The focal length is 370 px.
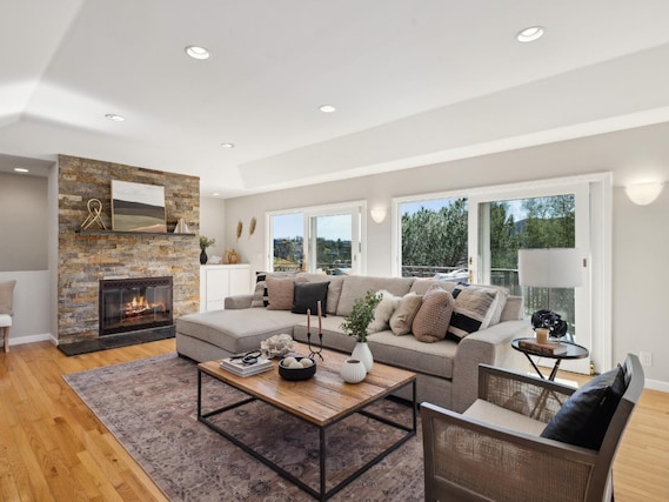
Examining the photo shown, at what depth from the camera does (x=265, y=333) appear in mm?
3489

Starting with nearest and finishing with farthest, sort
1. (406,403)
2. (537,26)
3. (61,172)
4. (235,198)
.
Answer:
(537,26) → (406,403) → (61,172) → (235,198)

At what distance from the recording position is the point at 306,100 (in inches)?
126

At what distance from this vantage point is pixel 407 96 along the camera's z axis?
10.1 ft

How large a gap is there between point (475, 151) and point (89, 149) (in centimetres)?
458

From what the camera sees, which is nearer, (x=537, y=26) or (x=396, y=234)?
(x=537, y=26)

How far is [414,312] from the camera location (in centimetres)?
313

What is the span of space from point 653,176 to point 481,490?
327 centimetres

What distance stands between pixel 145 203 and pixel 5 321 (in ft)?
6.85

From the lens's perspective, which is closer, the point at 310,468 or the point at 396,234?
the point at 310,468

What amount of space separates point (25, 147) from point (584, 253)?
6.13m

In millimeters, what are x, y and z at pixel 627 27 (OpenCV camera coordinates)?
(1693, -1291, 2080)

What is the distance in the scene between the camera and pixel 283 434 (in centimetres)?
240

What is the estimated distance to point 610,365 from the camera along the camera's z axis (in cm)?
334

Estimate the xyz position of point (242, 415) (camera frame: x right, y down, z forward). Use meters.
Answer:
(-0.66, 1.20, 2.67)

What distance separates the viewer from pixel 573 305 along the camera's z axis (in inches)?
142

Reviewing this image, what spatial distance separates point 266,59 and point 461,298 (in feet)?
7.68

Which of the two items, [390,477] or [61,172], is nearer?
[390,477]

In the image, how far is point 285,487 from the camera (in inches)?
73.6

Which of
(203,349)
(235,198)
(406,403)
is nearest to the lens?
(406,403)

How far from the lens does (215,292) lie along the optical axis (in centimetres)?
684

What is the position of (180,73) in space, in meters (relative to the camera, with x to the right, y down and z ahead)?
(-1.14, -1.32, 2.73)

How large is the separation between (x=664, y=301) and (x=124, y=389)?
4.72 m
